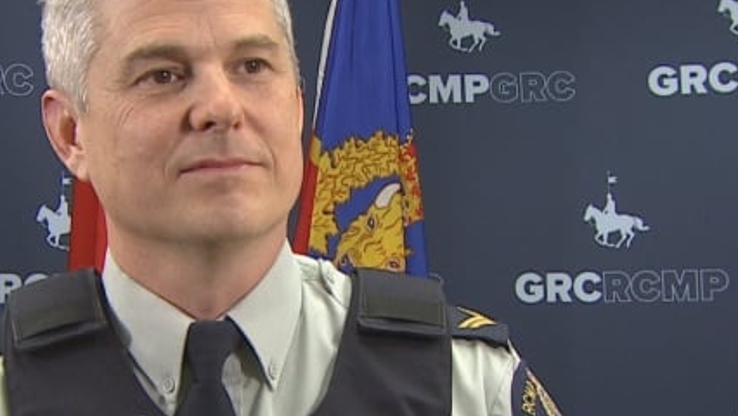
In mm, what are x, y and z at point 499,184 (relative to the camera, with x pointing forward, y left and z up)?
(3262, -407, 73)

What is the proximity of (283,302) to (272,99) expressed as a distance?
0.74 ft

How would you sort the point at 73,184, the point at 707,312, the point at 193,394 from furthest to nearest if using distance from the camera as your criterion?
the point at 707,312 → the point at 73,184 → the point at 193,394

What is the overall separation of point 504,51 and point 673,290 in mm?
902

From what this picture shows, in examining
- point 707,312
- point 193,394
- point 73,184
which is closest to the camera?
point 193,394

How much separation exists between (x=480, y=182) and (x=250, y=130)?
222cm

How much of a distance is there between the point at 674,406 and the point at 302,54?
5.11ft

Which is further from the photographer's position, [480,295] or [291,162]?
[480,295]

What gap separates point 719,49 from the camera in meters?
3.23

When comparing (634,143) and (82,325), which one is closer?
(82,325)

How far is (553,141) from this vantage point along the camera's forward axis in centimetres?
327

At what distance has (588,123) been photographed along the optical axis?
3.26m

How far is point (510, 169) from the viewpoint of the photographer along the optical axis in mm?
3271

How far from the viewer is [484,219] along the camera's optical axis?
3.25 metres

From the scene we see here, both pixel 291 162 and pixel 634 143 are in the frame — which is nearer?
pixel 291 162

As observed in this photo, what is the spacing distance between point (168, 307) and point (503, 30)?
2396 millimetres

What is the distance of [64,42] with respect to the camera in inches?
46.0

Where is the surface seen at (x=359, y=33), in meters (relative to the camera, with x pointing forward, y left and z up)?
(2.74, 0.03, 0.46)

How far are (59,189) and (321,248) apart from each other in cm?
79

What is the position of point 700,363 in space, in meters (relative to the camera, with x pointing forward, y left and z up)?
(3.15, -0.99, -0.47)

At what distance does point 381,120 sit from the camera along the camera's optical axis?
8.90 ft

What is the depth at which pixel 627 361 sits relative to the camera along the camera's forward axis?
3.19m

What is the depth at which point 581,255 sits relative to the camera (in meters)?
3.22
